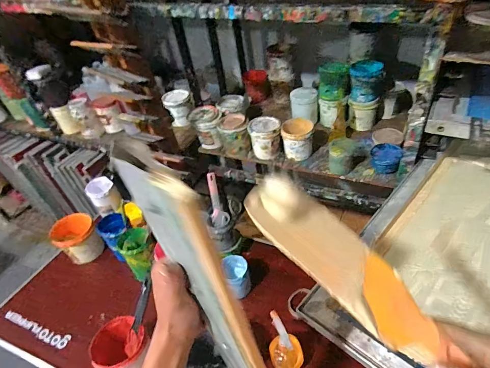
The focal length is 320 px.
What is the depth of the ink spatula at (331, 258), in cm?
18.1
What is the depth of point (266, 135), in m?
1.22
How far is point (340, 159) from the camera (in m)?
1.14
